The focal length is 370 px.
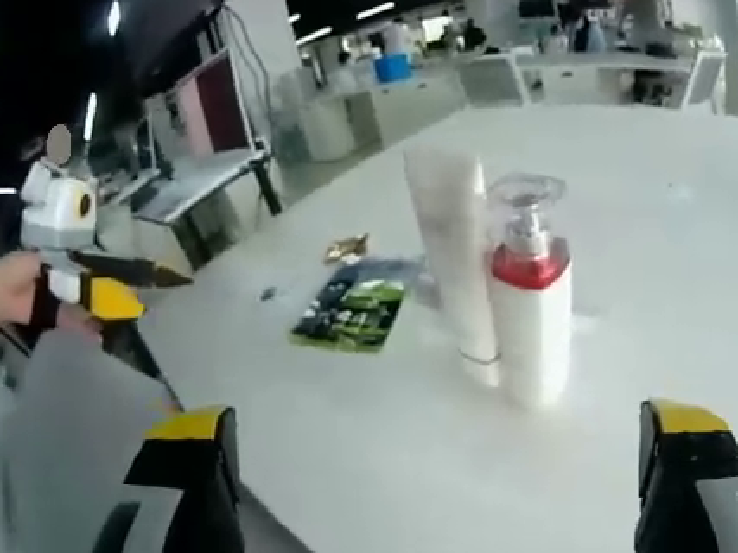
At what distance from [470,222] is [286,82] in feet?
14.798

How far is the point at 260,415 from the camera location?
1.067 ft

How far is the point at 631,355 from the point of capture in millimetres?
235

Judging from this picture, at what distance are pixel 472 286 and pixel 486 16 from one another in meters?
5.884

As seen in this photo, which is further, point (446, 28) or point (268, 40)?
point (446, 28)

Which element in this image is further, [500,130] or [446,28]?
[446,28]

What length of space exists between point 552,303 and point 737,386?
18.9 centimetres

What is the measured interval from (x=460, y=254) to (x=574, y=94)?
7.921 feet

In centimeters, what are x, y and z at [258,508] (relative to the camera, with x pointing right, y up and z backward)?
(-9.6, -18.4, -24.1)

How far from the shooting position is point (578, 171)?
1.714ft

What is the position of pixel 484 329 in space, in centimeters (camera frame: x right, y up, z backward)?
(7.6, -3.6, -23.4)

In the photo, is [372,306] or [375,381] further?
[372,306]

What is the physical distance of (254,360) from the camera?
395mm

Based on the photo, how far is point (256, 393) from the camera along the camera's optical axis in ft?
1.154

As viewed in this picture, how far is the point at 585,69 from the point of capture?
1759 millimetres

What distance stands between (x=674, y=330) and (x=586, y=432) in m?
0.129

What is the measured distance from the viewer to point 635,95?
2525mm

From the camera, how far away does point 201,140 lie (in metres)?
0.853

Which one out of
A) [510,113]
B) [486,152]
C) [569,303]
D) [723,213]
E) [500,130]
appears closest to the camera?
[569,303]

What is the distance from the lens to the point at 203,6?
45.7 centimetres

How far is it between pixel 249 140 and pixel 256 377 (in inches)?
21.07

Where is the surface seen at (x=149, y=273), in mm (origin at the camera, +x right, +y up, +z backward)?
(-234, -2, -338)

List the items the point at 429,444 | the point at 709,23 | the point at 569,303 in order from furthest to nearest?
the point at 709,23, the point at 429,444, the point at 569,303
